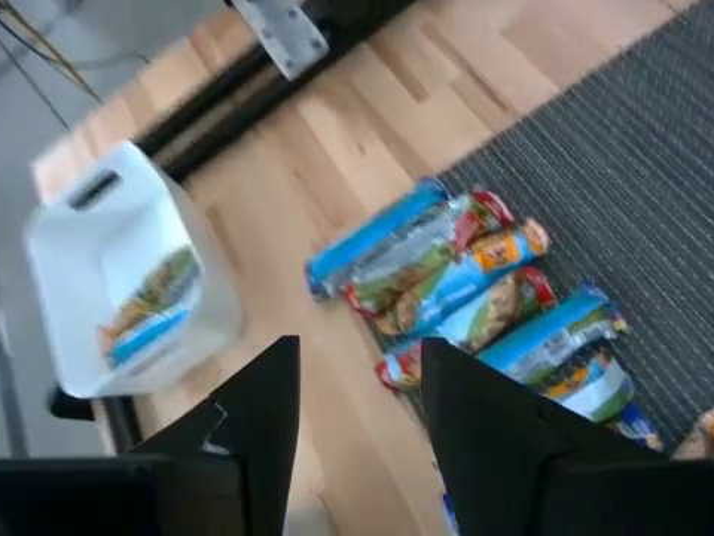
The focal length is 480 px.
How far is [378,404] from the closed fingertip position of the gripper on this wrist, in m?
0.259

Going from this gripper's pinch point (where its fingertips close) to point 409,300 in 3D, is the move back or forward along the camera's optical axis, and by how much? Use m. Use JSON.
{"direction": "forward", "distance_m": 0.237}

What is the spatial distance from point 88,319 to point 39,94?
2.207 metres

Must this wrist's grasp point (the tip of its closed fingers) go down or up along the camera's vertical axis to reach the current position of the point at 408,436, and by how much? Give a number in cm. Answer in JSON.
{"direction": "down", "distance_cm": 9.9}

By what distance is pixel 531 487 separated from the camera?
6.3 centimetres

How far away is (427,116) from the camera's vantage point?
0.413 meters

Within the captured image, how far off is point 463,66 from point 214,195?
0.254 m

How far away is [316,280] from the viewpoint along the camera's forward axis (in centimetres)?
38.2

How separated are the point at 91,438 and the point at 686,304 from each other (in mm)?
1632

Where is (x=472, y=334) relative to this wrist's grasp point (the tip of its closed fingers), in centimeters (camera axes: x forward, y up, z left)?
(21.6, -2.4, -7.5)

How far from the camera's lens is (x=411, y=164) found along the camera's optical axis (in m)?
0.405

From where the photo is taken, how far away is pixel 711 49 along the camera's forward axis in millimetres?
355

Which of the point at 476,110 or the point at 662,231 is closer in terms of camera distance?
the point at 662,231

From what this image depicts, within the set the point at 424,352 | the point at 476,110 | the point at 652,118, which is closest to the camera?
the point at 424,352

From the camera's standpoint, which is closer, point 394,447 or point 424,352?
point 424,352

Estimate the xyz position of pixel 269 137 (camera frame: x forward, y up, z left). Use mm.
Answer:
(463, 126, 85)

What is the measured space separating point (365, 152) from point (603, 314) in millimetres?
226

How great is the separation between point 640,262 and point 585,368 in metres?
0.082

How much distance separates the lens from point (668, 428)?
0.298 meters

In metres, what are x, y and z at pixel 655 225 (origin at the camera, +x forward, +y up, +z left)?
(0.333, 0.028, -0.195)

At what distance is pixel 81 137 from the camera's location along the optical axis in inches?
22.05

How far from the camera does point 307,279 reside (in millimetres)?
393

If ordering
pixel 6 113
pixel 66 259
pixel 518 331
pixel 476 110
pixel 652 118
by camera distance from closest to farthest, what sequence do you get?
1. pixel 518 331
2. pixel 652 118
3. pixel 476 110
4. pixel 66 259
5. pixel 6 113

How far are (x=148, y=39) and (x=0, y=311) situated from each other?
1.236 m

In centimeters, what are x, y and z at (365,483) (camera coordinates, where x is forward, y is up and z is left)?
(34.2, -15.3, -0.5)

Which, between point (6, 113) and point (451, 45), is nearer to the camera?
point (451, 45)

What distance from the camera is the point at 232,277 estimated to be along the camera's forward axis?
0.427 metres
